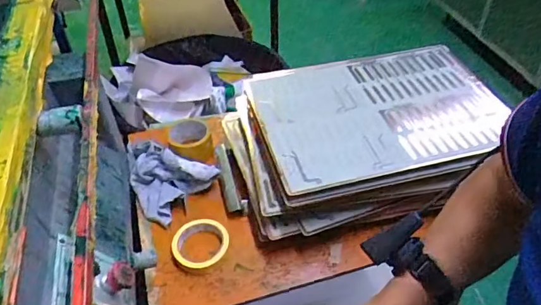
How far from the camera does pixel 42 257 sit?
539 mm

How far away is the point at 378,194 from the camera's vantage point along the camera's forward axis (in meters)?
0.754

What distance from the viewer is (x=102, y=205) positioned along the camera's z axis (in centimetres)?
70.4

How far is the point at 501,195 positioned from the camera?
0.473 meters

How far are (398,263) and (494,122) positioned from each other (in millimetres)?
438

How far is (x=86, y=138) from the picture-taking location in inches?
20.33

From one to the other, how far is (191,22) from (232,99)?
3.941 ft

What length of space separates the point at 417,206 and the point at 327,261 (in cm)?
18.4

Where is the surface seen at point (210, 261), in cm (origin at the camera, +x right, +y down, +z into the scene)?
(-10.0, 18.2, 76.9)

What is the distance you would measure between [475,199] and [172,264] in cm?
50.1

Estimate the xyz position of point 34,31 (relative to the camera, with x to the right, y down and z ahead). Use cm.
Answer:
(-27.4, -14.0, 53.1)

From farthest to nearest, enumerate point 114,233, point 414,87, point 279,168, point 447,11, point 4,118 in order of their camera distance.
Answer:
point 447,11 → point 414,87 → point 279,168 → point 114,233 → point 4,118

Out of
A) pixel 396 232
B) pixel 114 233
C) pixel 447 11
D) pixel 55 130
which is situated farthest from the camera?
pixel 447 11

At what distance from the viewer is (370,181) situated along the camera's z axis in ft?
2.407

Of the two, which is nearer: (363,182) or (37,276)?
(37,276)

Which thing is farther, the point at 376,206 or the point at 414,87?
the point at 414,87

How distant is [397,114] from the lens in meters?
0.829

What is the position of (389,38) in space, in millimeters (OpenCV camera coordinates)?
(579, -558, 2240)

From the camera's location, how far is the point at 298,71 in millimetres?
933

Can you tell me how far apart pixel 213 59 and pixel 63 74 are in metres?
0.746

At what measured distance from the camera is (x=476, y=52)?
1.934 meters

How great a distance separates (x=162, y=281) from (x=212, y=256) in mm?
93

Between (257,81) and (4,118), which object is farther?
(257,81)
